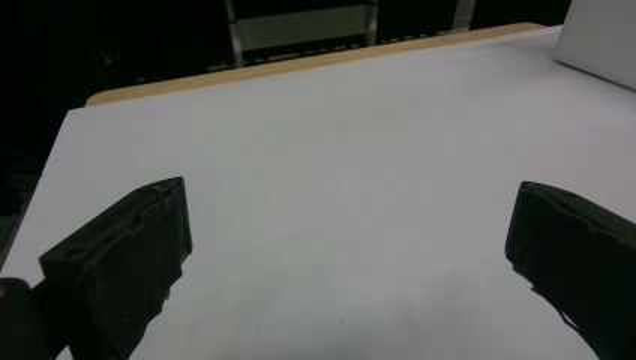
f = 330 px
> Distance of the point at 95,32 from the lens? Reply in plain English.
The depth of the point at 95,32 is 159.2 cm.
